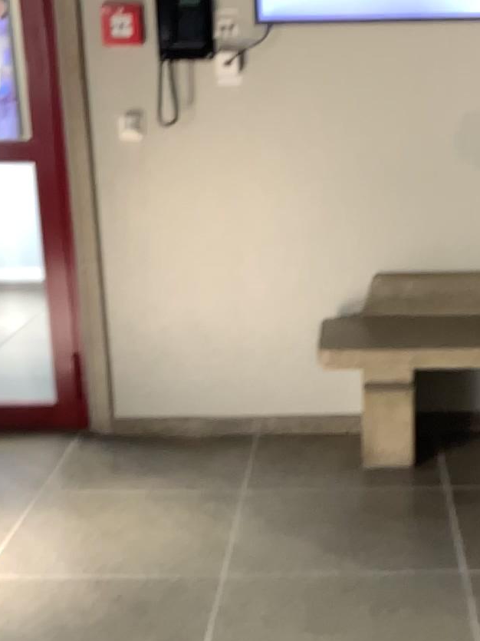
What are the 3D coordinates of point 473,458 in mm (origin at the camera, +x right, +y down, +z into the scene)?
(824, 486, 4309)

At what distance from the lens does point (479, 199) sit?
4.49 m

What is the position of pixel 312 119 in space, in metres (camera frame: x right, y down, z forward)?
(0.26, -0.71, 4.49)

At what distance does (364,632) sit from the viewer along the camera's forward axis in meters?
3.07

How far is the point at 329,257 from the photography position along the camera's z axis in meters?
4.59

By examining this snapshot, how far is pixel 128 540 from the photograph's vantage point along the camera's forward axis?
372 centimetres

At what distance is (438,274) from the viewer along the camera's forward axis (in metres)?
4.55

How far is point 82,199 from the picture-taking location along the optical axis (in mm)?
4604

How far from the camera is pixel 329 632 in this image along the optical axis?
3.08 meters

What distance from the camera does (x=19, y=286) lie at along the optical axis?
496cm

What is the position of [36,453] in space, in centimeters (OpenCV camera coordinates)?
(-74, 48, 455)

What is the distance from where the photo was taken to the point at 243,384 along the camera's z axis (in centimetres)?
473
